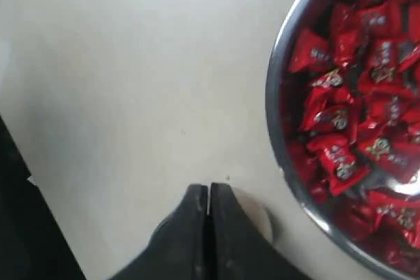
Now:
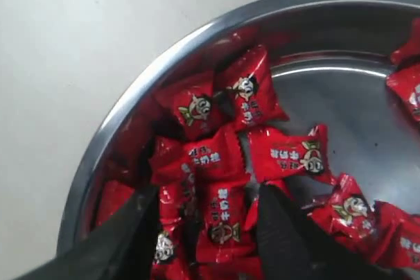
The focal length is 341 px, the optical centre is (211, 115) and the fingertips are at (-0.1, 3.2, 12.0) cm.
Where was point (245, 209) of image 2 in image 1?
[400, 59]
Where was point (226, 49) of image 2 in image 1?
out of view
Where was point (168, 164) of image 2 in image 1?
[344, 23]
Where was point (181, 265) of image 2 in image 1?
[347, 90]
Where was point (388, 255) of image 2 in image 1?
out of view
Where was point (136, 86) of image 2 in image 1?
out of view
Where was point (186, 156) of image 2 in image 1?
[357, 18]
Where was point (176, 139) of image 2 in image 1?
[350, 6]
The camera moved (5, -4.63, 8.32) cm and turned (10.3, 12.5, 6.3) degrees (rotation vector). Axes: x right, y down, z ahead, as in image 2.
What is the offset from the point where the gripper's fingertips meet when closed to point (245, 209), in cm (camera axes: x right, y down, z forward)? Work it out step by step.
Same point in image 1: (400, 59)
Lens distortion: small
Corrected for the turn = (400, 59) rotated by (-10.3, -12.5, -6.3) degrees = (307, 109)
Shift in y = 109 - 209 = -100 px
Pixels from centre = 109 - 115 = -6 px
Depth = (focal length * move down - pixels from centre * move ahead) / shift = (341 * (-4.63) - (-6) * 8.32) / (-100) = (-1578.83 - (-49.92)) / (-100) = -1528.91 / (-100) = 15.3 cm
Right of the camera = (x - centre x) * depth / focal length = (245 - 211) * 15.3 / 341 = 1.5 cm
Down from the camera = (y - centre y) * depth / focal length = (209 - 115) * 15.3 / 341 = 4.2 cm
From the fingertips = (right, down, depth) - fingertips = (1.5, 4.2, 15.3) - (-0.1, 3.2, 12.0) = (1.6, 1.0, 3.3) cm
Would closing now pinch that exact spot? no
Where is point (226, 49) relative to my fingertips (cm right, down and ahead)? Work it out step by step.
Same point in image 1: out of view, so can't triangulate
Estimated depth ~ 15.0 cm
Right of the camera = (x - centre x) * depth / focal length = (226 - 211) * 15.0 / 341 = 0.7 cm
Down from the camera = (y - centre y) * depth / focal length = (49 - 115) * 15.0 / 341 = -2.9 cm
From the fingertips = (right, down, depth) - fingertips = (0.7, -2.9, 15.0) - (-0.1, 3.2, 12.0) = (0.8, -6.1, 3.0) cm
Would closing now pinch that exact spot? no
